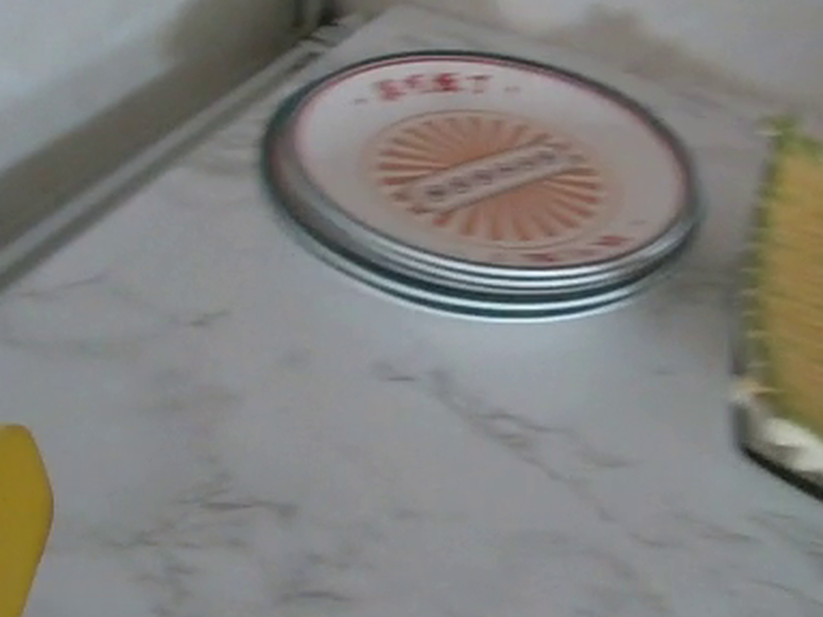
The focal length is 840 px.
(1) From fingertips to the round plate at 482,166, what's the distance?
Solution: 290 millimeters
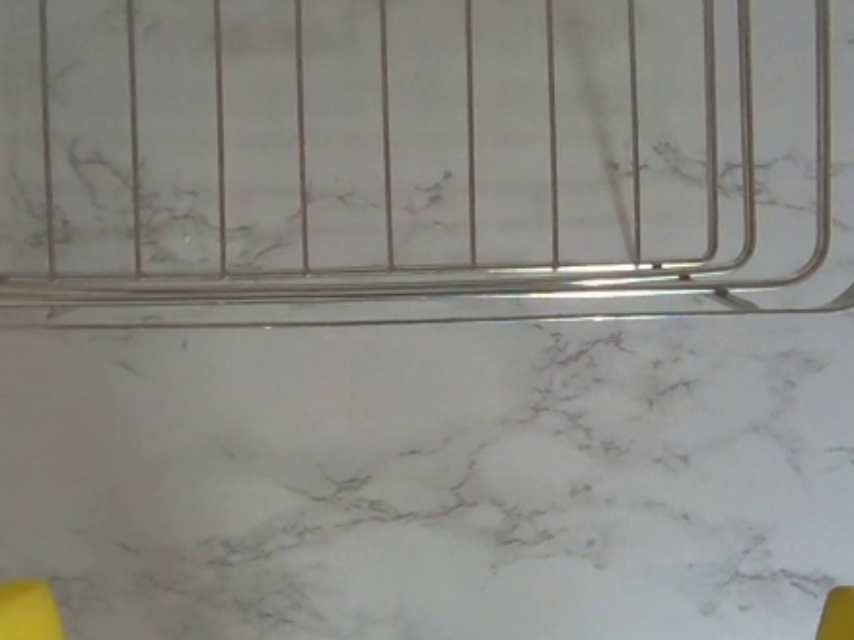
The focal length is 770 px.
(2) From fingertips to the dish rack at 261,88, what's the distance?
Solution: 250 millimeters
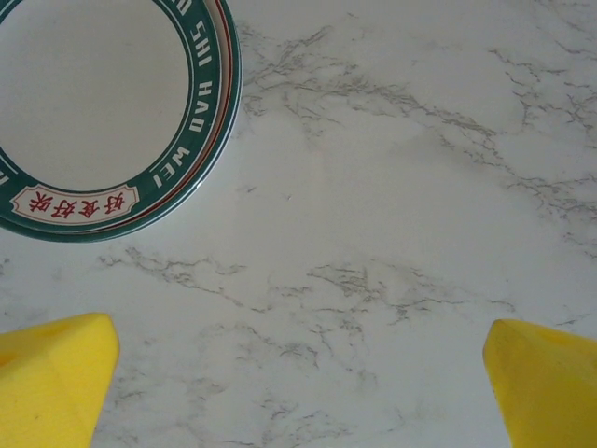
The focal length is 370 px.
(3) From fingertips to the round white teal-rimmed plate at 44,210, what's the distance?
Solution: 196 millimeters
